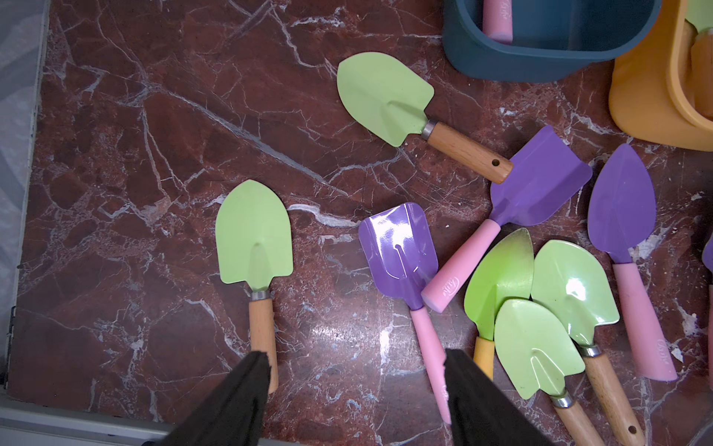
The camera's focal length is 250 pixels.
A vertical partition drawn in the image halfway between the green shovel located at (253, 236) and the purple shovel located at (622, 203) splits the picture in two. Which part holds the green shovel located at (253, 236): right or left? left
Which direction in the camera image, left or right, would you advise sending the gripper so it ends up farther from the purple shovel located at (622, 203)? left
